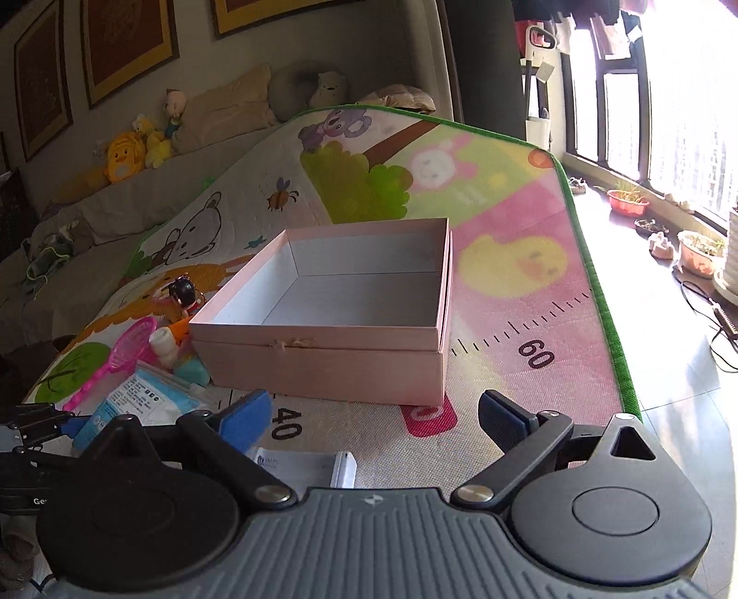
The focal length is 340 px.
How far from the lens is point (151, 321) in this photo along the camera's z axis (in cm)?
33.1

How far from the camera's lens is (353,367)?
0.744ft

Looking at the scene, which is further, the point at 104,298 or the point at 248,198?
the point at 104,298

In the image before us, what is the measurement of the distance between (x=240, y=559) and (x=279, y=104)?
1.412 meters

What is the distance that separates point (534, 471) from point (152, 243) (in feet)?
3.324

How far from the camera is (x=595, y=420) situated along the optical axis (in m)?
0.182

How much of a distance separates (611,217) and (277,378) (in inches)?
96.98

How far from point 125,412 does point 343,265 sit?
285 mm

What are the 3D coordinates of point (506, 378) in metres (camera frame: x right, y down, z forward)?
(0.100, 0.050, 0.243)

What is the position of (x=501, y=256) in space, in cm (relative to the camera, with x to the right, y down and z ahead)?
(14.5, -6.2, 36.9)

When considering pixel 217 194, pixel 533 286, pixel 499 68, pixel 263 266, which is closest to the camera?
pixel 533 286

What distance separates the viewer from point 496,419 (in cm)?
11.6

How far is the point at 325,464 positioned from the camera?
0.203 m

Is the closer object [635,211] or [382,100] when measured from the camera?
[382,100]

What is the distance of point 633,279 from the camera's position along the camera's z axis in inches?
51.19

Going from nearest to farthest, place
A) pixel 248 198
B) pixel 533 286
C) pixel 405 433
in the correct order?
1. pixel 405 433
2. pixel 533 286
3. pixel 248 198

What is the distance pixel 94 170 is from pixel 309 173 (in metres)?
1.581

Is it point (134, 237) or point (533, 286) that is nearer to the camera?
point (533, 286)

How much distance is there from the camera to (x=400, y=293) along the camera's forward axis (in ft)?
1.179

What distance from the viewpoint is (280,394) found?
0.261m

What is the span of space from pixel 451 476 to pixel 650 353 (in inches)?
46.05

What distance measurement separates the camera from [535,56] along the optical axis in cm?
107.9

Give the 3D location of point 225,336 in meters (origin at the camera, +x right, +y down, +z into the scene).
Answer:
(-0.109, 0.018, 0.239)
